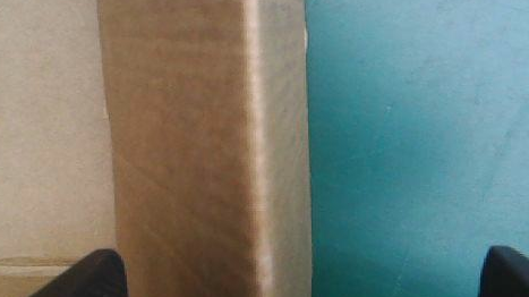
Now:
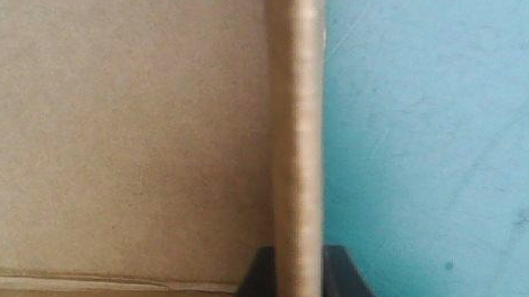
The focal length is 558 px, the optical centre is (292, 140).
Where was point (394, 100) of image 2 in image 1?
[391, 70]
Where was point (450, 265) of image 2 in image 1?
hidden
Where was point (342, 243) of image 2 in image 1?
[358, 257]
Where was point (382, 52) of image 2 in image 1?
[364, 12]
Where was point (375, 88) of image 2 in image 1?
[364, 60]
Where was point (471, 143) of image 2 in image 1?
[500, 107]
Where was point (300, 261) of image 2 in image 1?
moved
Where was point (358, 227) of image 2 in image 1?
[374, 235]
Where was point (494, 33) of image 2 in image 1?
out of view
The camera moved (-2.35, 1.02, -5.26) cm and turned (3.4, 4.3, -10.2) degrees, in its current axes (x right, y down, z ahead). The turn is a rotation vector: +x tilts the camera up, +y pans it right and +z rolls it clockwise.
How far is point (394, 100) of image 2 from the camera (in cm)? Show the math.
Same point in image 1: (391, 70)
Lens distortion: small
Corrected for the turn = (391, 70) rotated by (-3.4, -4.3, 10.2) degrees = (356, 118)
Shift in x = 356 - 394 = -38 px
Pixels from centre = 356 - 292 = 64 px
Depth = (focal length * move right - pixels from centre * move ahead) / shift = (558 * (-2.35) - 64 * (-5.26)) / (-38) = (-1311.3 - (-336.64)) / (-38) = -974.66 / (-38) = 25.6 cm
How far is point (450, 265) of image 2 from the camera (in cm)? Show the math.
Same point in image 1: hidden, so can't triangulate
Estimated depth ~ 25.7 cm
